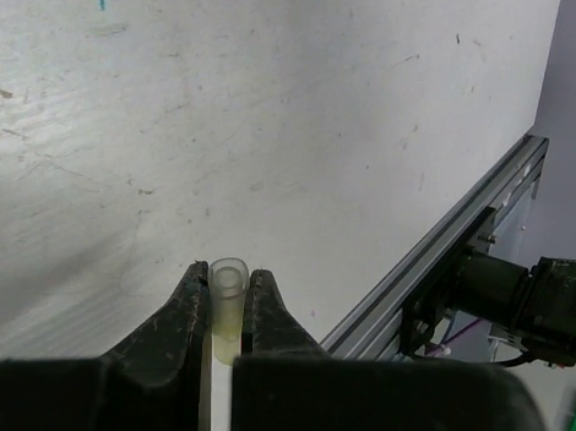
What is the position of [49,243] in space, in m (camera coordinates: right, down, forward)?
(-0.073, 0.008, 0.142)

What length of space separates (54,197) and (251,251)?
10.4 cm

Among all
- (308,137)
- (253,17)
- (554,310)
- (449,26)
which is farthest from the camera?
(554,310)

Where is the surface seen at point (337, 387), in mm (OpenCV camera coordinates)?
(3, 12, 33)

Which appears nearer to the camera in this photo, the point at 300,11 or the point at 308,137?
the point at 300,11

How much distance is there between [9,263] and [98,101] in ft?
0.180

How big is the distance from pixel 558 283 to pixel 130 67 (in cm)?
40.4

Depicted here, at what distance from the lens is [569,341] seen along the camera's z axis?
0.407 m

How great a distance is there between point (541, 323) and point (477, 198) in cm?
14.5

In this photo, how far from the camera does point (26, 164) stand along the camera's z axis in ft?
0.425

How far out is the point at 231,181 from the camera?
0.657 feet

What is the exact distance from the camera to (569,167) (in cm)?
66.8

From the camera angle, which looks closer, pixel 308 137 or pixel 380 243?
pixel 308 137

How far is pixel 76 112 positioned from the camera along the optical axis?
137mm

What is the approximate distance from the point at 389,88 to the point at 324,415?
27.6 cm

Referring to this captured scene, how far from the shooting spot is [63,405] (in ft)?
0.108

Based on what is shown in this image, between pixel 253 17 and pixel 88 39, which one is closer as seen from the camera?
pixel 88 39

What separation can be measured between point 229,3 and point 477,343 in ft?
2.256

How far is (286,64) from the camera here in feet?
0.678

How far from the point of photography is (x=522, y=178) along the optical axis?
639 millimetres

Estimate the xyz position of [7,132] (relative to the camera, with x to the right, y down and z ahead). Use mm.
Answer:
(-75, -22, 123)

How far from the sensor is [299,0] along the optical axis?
0.664 feet

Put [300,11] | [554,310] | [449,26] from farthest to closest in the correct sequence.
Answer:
1. [554,310]
2. [449,26]
3. [300,11]
